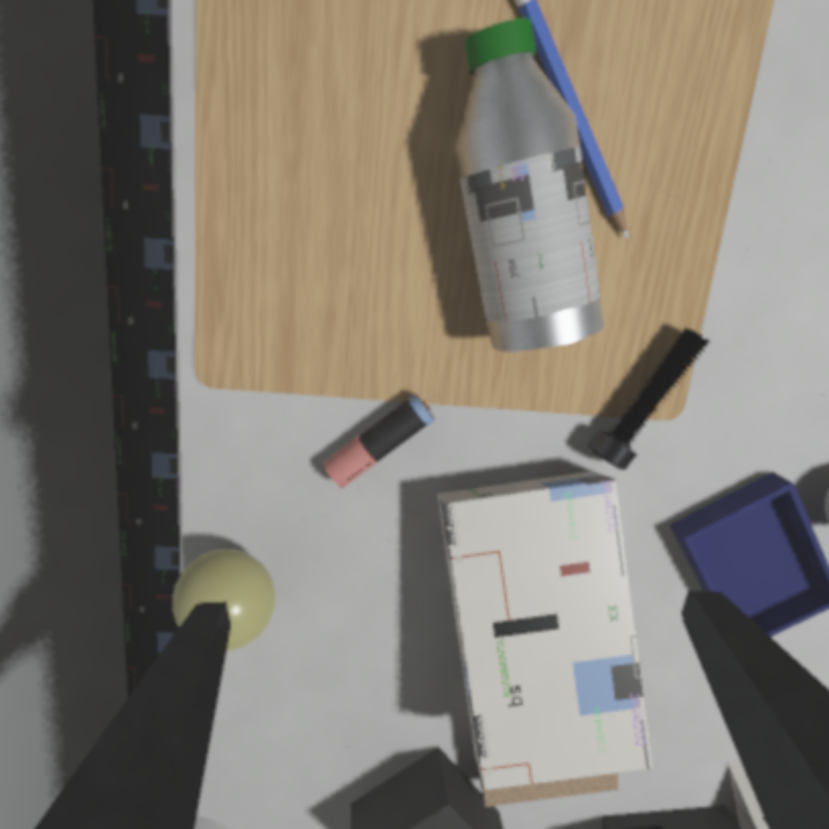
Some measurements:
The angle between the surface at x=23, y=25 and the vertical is 0 degrees.
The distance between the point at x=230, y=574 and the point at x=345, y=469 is 8 centimetres.
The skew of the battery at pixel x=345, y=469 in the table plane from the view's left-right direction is 37 degrees.
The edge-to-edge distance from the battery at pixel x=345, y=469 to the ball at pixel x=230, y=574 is 6 centimetres.
